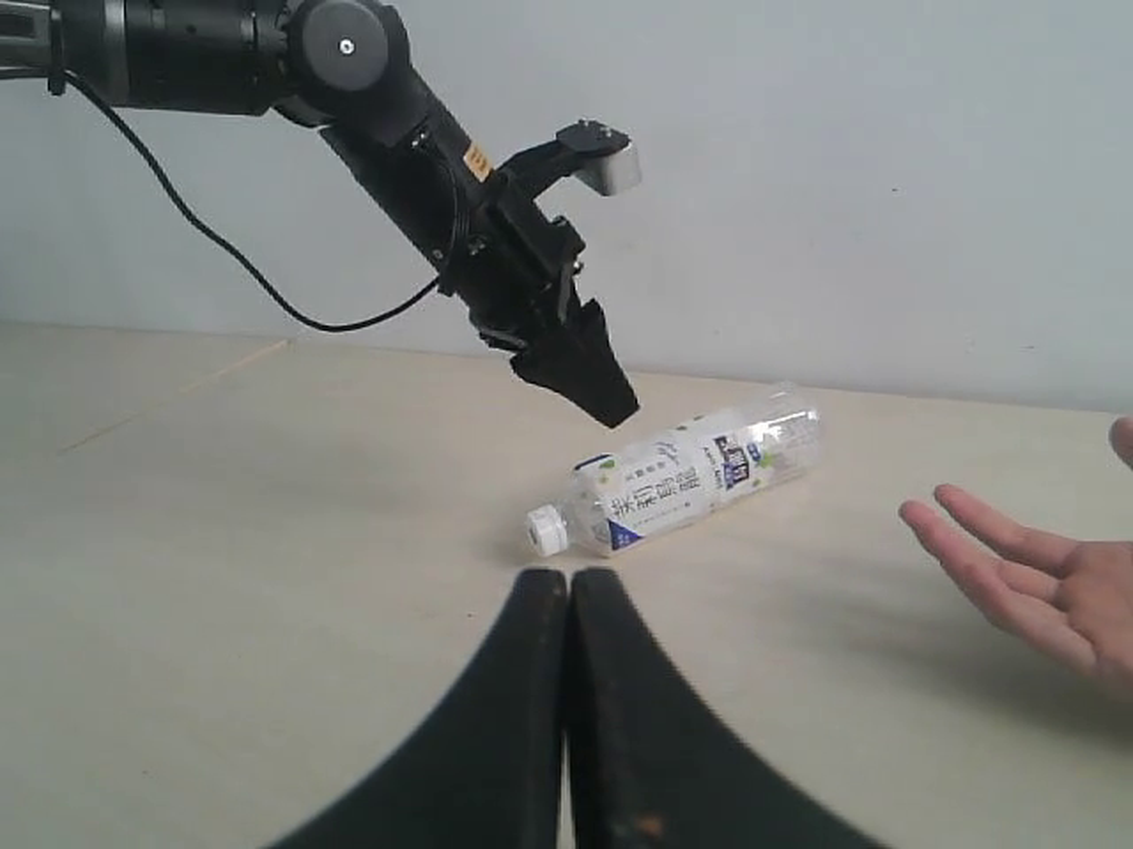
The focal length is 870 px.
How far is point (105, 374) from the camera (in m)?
1.10
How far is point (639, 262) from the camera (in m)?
0.80
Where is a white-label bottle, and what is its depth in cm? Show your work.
Pixel: (655, 487)
Edge pixels: (529, 537), (819, 417)
Size in the image = √((819 - 529)² + (537 - 417)²) = 314 px
True size ≈ 21.7 cm
Depth = focal length · true size / size in the image = 870 · 21.7 / 314 = 60.1 cm
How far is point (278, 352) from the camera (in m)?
1.08
